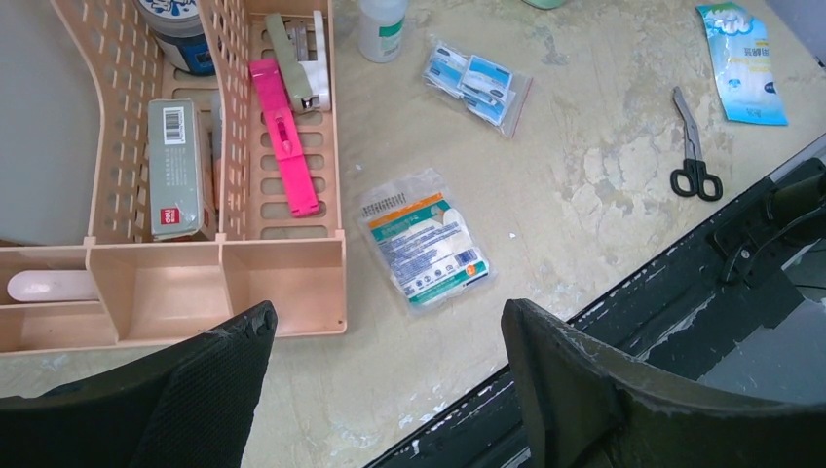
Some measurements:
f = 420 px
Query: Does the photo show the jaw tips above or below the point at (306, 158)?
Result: Below.
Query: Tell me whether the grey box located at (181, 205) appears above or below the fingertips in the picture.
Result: Above.
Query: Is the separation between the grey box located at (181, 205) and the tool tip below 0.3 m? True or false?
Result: True.
